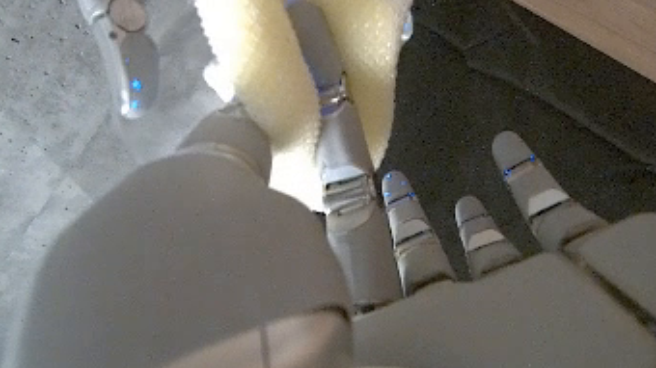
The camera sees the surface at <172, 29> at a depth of 80.2 cm.
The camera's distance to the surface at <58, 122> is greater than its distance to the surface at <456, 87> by 24.0 cm.
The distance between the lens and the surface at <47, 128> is 83.1 cm.
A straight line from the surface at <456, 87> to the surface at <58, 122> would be 70.5 cm long.
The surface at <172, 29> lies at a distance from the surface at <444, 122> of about 51.8 cm.
